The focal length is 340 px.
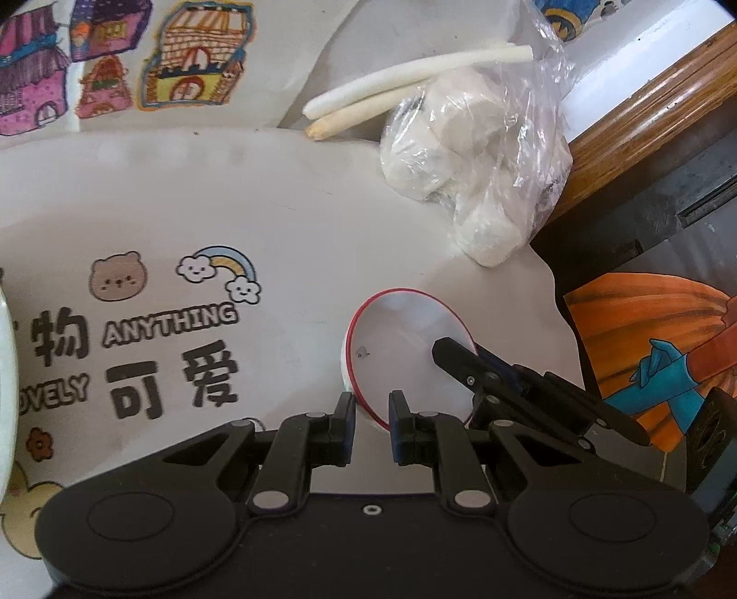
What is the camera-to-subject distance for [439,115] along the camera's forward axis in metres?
0.257

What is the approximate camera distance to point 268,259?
23.1cm

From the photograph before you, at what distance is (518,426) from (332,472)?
5.57 inches

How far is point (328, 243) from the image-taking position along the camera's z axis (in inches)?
10.40

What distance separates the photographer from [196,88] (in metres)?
0.202

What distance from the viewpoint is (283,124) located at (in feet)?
0.918

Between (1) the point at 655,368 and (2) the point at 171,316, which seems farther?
(1) the point at 655,368

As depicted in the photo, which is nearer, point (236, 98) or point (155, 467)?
point (155, 467)

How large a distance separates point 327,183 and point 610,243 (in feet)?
1.867

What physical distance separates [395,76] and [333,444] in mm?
313

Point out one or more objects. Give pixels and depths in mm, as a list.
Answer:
- printed tablecloth (276,221): 245 mm

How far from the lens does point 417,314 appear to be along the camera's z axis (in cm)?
20.6

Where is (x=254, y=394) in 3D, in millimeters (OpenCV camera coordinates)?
(-70, 45, 192)

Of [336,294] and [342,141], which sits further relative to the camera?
[342,141]

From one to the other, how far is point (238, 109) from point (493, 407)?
11.54 inches

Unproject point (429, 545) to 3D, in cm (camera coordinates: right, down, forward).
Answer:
(1.0, 3.8, 4.8)

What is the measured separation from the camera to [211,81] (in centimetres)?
20.3

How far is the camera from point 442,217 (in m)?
0.360
